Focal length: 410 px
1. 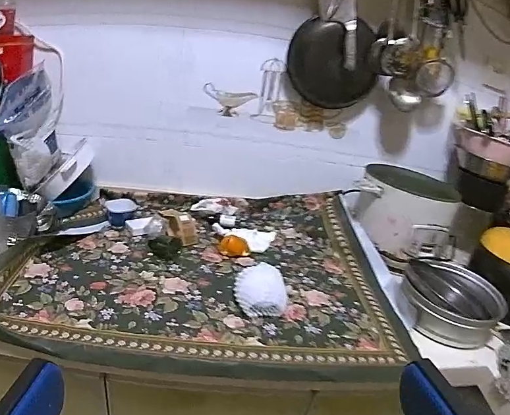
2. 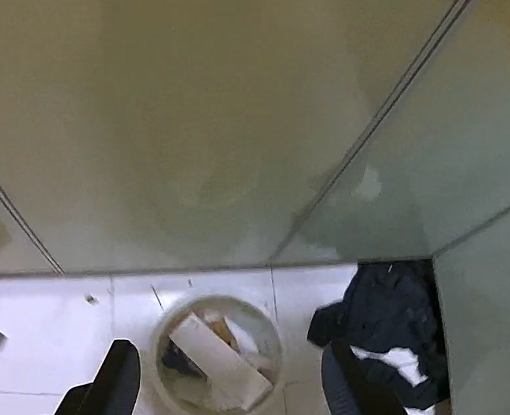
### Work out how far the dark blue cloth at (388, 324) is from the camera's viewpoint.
0.704 m

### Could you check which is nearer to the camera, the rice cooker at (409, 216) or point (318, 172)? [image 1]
the rice cooker at (409, 216)

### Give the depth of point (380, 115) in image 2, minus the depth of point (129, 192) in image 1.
-0.697 m

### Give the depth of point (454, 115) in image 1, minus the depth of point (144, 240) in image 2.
0.498 m

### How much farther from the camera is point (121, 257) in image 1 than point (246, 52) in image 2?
0.515 m

